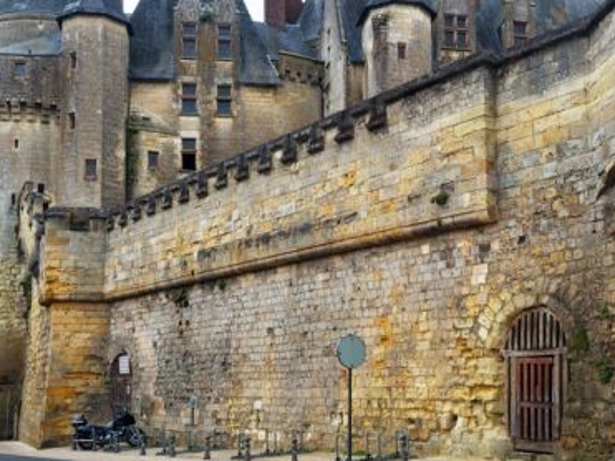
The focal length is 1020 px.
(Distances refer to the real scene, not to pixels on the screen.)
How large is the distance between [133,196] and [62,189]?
8.33 feet

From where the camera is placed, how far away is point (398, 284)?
1677 cm

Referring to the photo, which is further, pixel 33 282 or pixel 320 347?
pixel 33 282

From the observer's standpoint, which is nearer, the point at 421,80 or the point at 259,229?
the point at 421,80

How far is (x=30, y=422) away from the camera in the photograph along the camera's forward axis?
29.5m

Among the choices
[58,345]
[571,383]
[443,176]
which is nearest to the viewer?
[571,383]

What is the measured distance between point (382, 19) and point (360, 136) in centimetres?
1495

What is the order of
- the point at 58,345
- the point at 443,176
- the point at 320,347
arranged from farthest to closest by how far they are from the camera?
the point at 58,345, the point at 320,347, the point at 443,176

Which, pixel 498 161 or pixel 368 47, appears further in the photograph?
pixel 368 47

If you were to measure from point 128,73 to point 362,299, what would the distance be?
64.9 feet

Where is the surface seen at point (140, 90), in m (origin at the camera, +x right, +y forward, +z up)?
(-5.70, 35.33, 4.80)

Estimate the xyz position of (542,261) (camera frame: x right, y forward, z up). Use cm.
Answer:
(325, 1397, -43)

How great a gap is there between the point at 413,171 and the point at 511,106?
2.22 m

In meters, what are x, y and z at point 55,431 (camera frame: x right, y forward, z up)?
(-6.52, 27.42, -5.22)

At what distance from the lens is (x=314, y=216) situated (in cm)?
1923

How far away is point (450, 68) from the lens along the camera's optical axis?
51.4 ft

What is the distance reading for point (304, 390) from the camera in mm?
19123

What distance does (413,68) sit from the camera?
32.0 m

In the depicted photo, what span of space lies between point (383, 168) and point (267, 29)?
22.5 meters

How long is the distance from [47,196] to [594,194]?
73.0 feet

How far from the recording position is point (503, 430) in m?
14.4

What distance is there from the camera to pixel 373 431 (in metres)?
16.8

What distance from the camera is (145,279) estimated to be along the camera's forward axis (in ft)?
87.0
